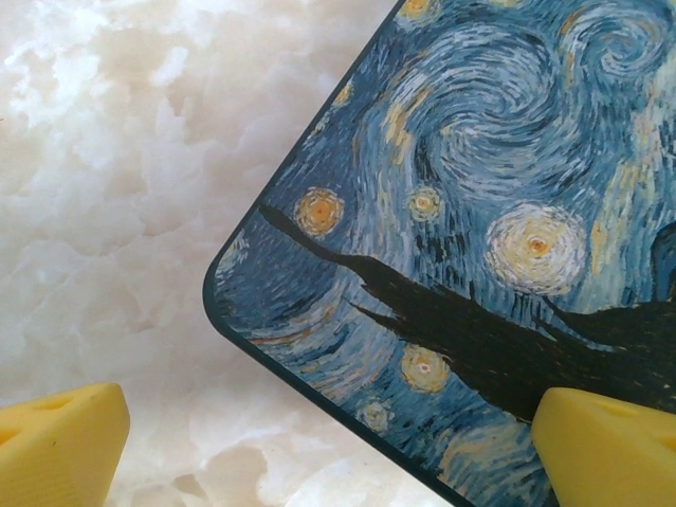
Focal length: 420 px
Estimate the true distance between point [531, 233] and point [55, 408]. In centimeters, please.
=> 11.1 cm
In three-dimensional space, how far apart are point [138, 284] and point [238, 18] in centimeters?
=> 14.8 cm
What depth would a depth sensor at the camera report for point [403, 321] in centimeters?
=> 10.5 cm
Estimate, in the real 3D scene, the distance from point [403, 321] to point [227, 390]. In centimeters, please.
=> 10.4 cm
i need the depth for point [138, 284]
In centimeters, please.
=> 19.2 cm
Is the separation between point [238, 18] and the camera under 9 cm? (yes/no)
=> no
